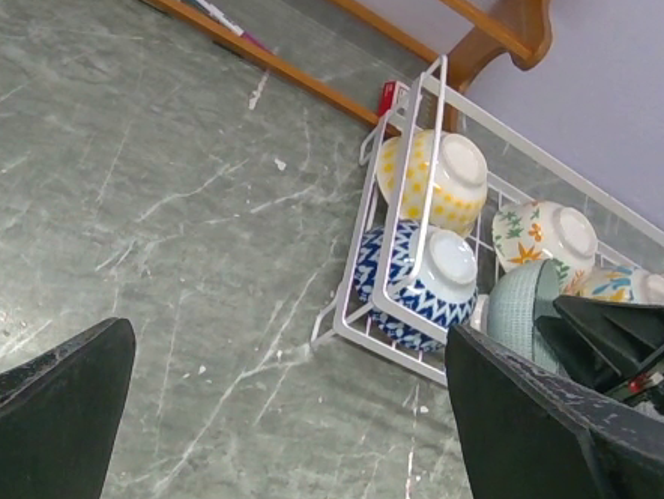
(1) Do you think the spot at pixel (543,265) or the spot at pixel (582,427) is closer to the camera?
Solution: The spot at pixel (582,427)
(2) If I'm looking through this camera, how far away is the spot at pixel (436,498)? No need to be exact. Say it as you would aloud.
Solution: Forty-eight centimetres
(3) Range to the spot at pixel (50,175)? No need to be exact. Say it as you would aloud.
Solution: Forty-three centimetres
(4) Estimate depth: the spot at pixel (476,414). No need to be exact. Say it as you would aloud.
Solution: Twelve centimetres
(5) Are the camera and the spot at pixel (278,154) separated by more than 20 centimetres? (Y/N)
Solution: Y
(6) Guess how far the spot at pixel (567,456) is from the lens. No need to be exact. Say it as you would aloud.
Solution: Eight centimetres
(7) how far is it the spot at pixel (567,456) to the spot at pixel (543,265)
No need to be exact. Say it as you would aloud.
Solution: Fifty centimetres
